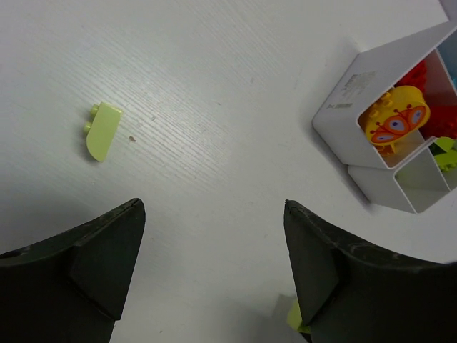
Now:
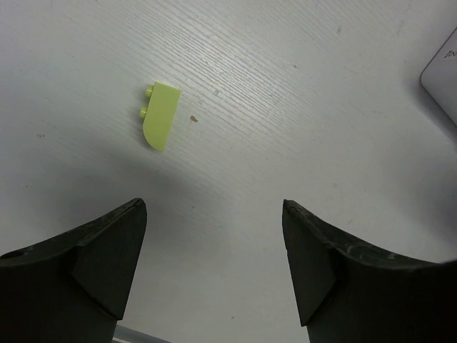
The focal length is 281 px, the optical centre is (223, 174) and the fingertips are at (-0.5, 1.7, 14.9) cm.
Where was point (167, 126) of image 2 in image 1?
[108, 142]
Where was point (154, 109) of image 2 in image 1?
[98, 125]
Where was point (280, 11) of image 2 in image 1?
[207, 60]
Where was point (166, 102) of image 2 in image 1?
[109, 120]
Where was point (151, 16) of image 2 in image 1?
[100, 50]
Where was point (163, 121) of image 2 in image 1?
[105, 136]
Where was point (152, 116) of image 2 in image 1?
[95, 131]
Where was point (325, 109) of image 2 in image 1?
[243, 140]
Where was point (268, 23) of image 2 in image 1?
[198, 68]
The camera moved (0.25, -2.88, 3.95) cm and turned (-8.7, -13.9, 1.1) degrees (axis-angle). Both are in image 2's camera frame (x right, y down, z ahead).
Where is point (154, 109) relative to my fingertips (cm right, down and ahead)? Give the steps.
Match in image 1: (98, 125)
Lens distortion: small
With the camera's turn undone = (98, 125) rotated by (8.7, 13.9, -1.1) degrees = (169, 86)
Shift in y = 86 - 109 = -23 px
Pixels from centre = 86 - 174 = -88 px
Depth = (focal length × move down - pixels from centre × move ahead) / shift = (281 × (-2.88) - (-88) × 3.95) / (-23) = (-809.28 - (-347.6)) / (-23) = -461.68 / (-23) = 20.1 cm
Right of the camera = (x - centre x) × depth / focal length = (154 - 223) × 20.1 / 281 = -4.9 cm
Down from the camera = (y - centre y) × depth / focal length = (109 - 174) × 20.1 / 281 = -4.6 cm
From the fingertips = (right, down, depth) - fingertips = (-4.9, -4.6, 20.1) - (-0.5, 1.7, 14.9) = (-4.4, -6.3, 5.2) cm
Between the fingers? no
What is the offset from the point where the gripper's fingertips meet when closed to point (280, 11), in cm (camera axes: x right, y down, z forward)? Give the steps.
Match in image 1: (207, 60)
Lens distortion: small
With the camera's turn undone = (207, 60) rotated by (8.7, 13.9, -1.1) degrees = (275, 4)
Shift in y = 4 - 11 = -7 px, too small to triangulate
Estimated depth ≈ 23.4 cm
Right of the camera = (x - centre x) × depth / focal length = (280 - 223) × 23.4 / 281 = 4.7 cm
Down from the camera = (y - centre y) × depth / focal length = (11 - 174) × 23.4 / 281 = -13.6 cm
From the fingertips = (right, down, depth) - fingertips = (4.7, -13.6, 23.4) - (-0.5, 1.7, 14.9) = (5.2, -15.3, 8.5) cm
Between the fingers? no
